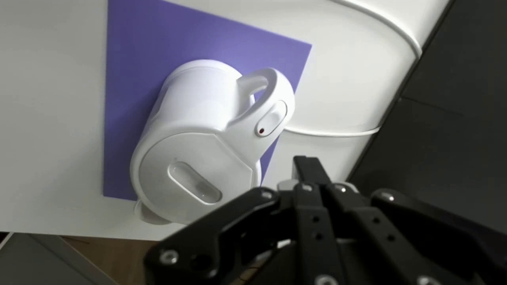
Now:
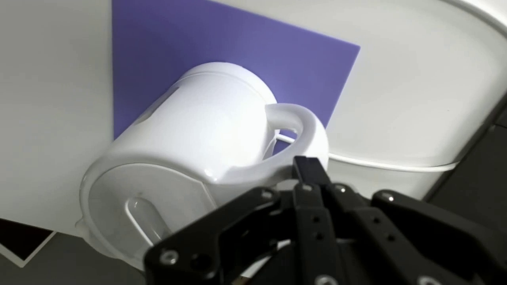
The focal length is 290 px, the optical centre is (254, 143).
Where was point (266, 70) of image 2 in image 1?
[240, 65]
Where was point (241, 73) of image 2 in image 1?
[220, 65]
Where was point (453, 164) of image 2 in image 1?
[377, 128]
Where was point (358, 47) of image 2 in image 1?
[310, 45]
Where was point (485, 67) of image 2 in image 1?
[392, 57]
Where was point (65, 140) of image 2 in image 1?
[46, 139]
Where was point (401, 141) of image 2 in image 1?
[342, 114]
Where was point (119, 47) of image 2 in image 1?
[108, 48]
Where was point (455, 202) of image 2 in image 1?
[380, 156]
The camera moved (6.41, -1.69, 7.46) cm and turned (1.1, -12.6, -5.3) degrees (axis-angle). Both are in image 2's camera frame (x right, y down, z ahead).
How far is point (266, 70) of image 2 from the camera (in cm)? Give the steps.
Same point in image 1: (240, 65)
Lens distortion: small
With the camera's turn undone = (240, 65) rotated by (-1.1, 12.6, 5.3) degrees = (311, 72)
Shift in x = 311 - 266 = 45 px
Pixels from centre = 311 - 254 = 57 px
Depth = (focal length × move right - pixels from centre × move ahead) / shift = (290 × 6.41 - 57 × 7.46) / 45 = (1858.9 - 425.22) / 45 = 1433.68 / 45 = 31.9 cm
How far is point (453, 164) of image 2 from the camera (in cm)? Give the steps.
Same point in image 1: (377, 128)
Lens distortion: small
With the camera's turn undone = (377, 128) rotated by (-1.1, 12.6, 5.3) degrees = (462, 148)
Shift in y = 148 - 164 = -16 px
Pixels from centre = 148 - 143 = 5 px
Depth = (focal length × move down - pixels from centre × move ahead) / shift = (290 × (-1.69) - 5 × 7.46) / (-16) = (-490.1 - 37.3) / (-16) = -527.4 / (-16) = 33.0 cm
